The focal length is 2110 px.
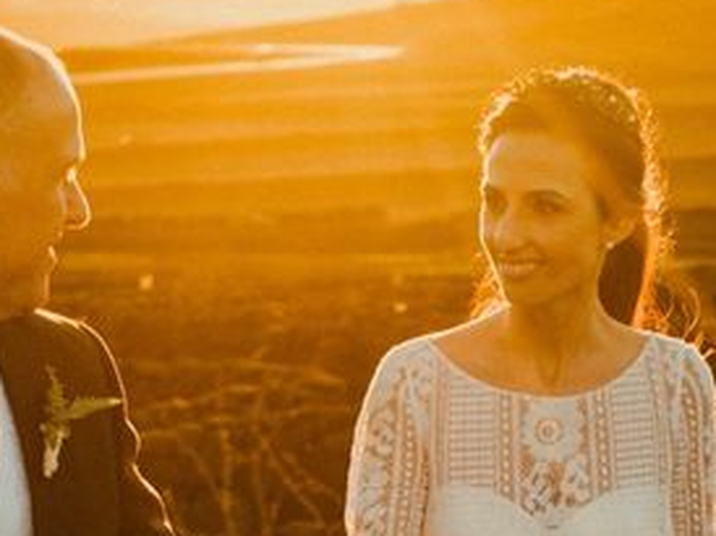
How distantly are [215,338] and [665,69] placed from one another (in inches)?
1414

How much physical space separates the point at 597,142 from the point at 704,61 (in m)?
51.7

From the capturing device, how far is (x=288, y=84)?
5872 cm

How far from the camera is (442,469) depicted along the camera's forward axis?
13.0 ft

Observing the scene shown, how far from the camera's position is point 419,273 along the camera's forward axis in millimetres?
25811

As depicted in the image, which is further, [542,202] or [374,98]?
[374,98]

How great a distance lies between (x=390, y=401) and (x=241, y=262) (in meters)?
24.6

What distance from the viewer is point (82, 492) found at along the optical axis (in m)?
2.97

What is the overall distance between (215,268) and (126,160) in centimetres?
1591

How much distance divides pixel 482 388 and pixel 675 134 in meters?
39.5

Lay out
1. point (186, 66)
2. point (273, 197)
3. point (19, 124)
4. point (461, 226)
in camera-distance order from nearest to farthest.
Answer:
point (19, 124) < point (461, 226) < point (273, 197) < point (186, 66)

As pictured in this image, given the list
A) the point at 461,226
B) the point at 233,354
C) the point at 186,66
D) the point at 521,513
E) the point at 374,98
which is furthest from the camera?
the point at 186,66

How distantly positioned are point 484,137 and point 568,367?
1.55 ft

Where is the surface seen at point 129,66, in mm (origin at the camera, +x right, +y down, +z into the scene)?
(-8626, -7591, 79377)

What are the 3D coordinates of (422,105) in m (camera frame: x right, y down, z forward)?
(1.54, -3.90, 50.78)

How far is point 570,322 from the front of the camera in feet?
13.3

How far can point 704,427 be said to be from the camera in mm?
4060

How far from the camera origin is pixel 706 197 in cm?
3437

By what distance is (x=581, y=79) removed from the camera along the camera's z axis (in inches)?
160

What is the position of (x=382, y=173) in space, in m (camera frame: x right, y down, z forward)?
(0.45, -1.73, 38.76)

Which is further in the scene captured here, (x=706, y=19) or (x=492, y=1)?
(x=492, y=1)

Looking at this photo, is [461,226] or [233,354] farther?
[461,226]

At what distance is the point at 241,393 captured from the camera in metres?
13.5
